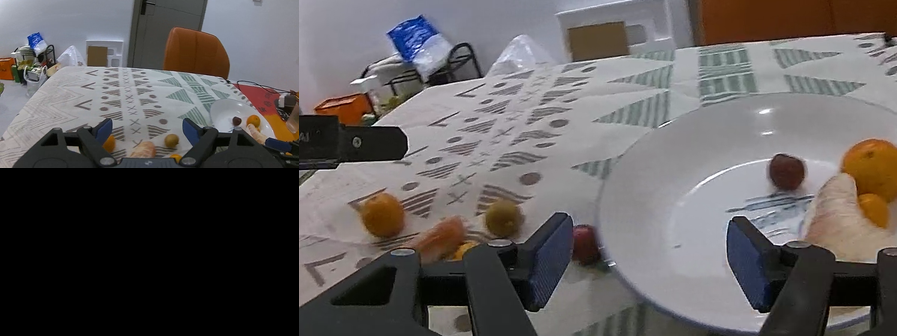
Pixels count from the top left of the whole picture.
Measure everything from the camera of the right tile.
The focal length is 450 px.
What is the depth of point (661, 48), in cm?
178.7
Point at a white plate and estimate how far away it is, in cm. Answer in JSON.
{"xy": [677, 201], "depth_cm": 28.6}
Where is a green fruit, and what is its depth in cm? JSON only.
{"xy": [503, 217], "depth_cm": 29.1}
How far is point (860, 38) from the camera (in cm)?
48.9
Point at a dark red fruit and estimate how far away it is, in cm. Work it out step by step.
Position in the image: (786, 170)
Opposite edges: (780, 192), (791, 156)
Apparent span = √((791 - 780)² + (192 - 156)²) = 38 px
Physical span ≈ 2.3 cm
Depth = focal length × physical span / apparent span = 450 × 2.3 / 38 = 27.2 cm
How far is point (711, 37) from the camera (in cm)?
69.4
